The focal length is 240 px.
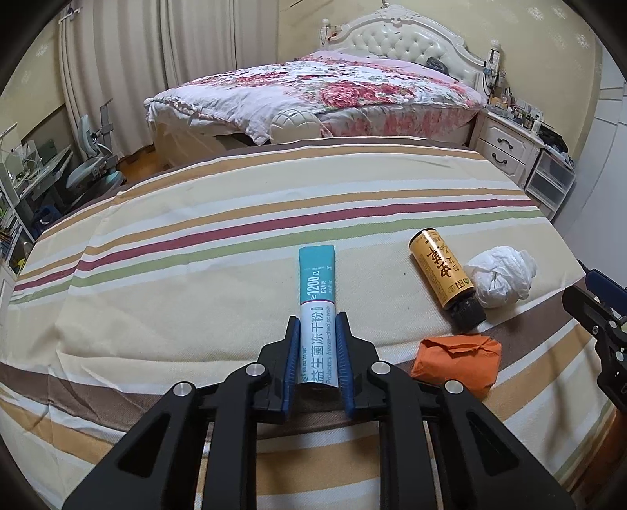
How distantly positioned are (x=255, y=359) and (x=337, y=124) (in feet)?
1.639

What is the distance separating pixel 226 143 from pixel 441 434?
66.2 centimetres

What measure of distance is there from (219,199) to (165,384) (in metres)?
0.162

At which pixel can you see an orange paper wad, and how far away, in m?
(457, 363), 0.100 m

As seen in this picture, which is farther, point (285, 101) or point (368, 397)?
point (285, 101)

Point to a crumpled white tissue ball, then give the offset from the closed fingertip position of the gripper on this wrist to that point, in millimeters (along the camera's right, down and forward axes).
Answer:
[501, 274], offset (114, -28, -14)

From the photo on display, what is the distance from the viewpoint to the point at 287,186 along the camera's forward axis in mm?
212

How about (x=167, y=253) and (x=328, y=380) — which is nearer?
(x=328, y=380)

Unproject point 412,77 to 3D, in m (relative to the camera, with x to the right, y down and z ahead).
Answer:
(0.588, -1.151, 1.063)

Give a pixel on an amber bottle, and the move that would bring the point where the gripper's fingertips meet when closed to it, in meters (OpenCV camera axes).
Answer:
(442, 274), offset (0.075, -0.028, -0.001)

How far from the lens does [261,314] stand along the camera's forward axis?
0.133 metres

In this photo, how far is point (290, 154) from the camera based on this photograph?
0.832ft

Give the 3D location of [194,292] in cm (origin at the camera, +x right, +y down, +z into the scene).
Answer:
(-7.9, 1.9, 14.1)

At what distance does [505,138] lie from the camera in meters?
1.091

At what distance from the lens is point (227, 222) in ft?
0.600

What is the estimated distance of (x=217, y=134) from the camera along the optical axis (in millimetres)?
524

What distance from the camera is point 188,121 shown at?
60.5cm

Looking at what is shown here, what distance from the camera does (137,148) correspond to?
1.775 metres

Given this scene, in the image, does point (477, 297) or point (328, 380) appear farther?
point (477, 297)

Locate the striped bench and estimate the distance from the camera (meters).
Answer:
[235,220], 0.184 meters

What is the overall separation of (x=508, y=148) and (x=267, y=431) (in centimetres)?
189.5

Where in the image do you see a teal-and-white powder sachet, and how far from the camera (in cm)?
(318, 297), 12.5 cm
